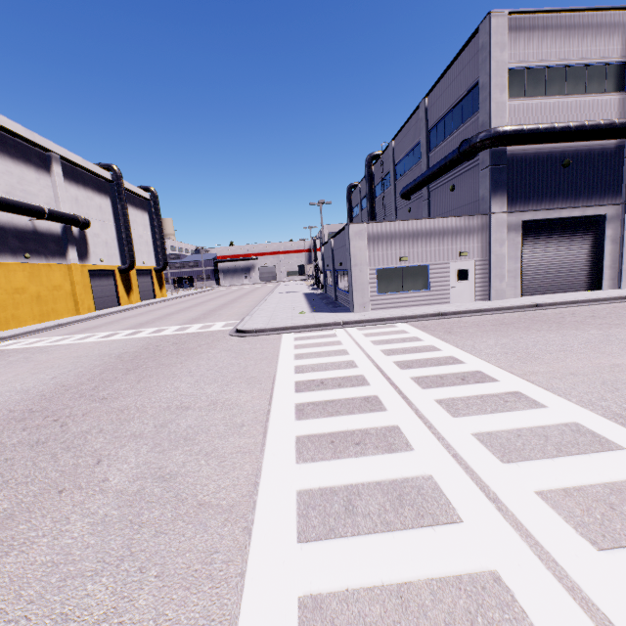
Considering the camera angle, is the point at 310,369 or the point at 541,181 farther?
the point at 541,181

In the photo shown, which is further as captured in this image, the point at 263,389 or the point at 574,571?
the point at 263,389

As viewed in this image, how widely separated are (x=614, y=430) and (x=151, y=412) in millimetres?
8810

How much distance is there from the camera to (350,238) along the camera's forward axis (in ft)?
56.2

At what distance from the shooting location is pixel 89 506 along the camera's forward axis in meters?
4.26

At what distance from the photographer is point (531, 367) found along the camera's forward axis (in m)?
8.03

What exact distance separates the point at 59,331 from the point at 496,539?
2762cm

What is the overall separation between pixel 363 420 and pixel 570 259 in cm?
1984

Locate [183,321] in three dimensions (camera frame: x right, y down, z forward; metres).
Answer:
(-9.16, 0.59, 22.12)

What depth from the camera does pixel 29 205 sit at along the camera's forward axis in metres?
24.2

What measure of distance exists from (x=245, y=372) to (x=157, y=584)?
652cm

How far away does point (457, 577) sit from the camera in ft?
9.57

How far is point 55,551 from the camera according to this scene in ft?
11.7

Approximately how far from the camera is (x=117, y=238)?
38.9 m

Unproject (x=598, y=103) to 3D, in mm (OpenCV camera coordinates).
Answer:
(15685, -11542, 17219)

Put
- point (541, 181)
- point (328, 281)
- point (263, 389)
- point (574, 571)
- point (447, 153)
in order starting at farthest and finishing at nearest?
1. point (328, 281)
2. point (447, 153)
3. point (541, 181)
4. point (263, 389)
5. point (574, 571)

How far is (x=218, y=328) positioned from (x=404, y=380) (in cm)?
1277

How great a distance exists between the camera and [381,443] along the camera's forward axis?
17.0 ft

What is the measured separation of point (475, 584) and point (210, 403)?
19.7 feet

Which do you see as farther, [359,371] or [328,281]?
[328,281]

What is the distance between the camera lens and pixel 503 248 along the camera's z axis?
17.8 meters

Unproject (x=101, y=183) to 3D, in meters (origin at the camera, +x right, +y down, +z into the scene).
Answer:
(-24.65, -15.09, 36.44)

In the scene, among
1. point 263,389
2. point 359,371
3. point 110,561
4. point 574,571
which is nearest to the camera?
point 574,571
